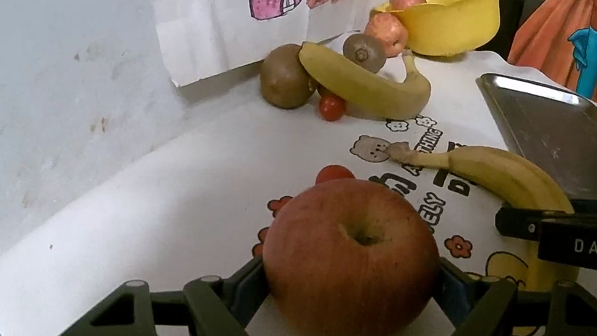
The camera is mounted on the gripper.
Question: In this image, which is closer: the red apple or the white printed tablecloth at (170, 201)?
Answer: the red apple

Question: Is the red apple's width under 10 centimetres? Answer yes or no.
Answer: yes

